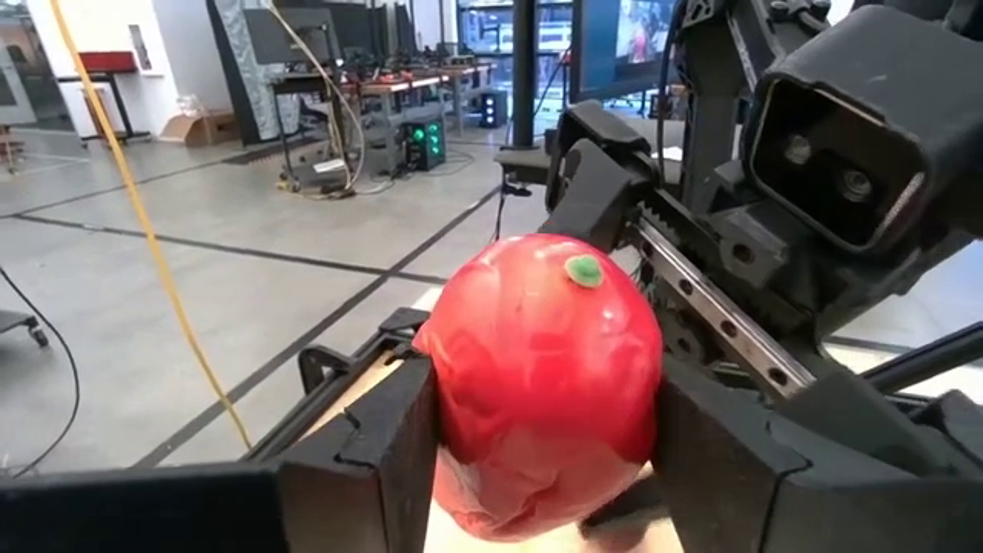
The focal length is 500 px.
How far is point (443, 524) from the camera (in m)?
0.423
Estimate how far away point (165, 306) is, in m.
2.588
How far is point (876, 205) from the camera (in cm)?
12.6
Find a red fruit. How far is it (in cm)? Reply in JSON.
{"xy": [541, 337], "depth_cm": 8.0}
